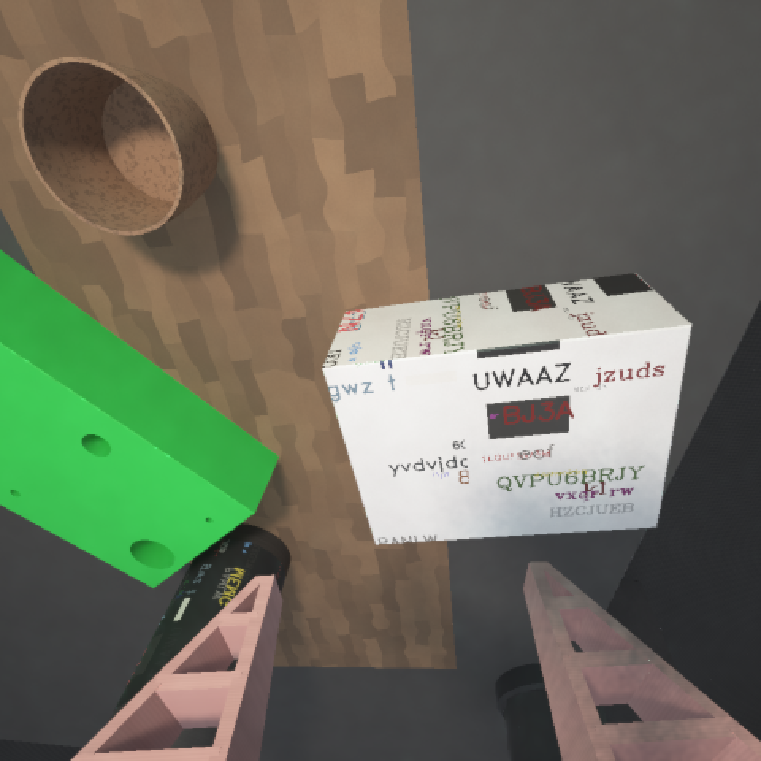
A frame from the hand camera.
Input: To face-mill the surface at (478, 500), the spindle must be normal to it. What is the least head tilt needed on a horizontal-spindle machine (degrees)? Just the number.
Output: 90
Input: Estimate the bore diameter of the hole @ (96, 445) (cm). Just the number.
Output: 1.6
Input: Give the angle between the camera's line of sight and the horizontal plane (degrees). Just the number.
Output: 57
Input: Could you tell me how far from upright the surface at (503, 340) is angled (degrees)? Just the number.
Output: 2
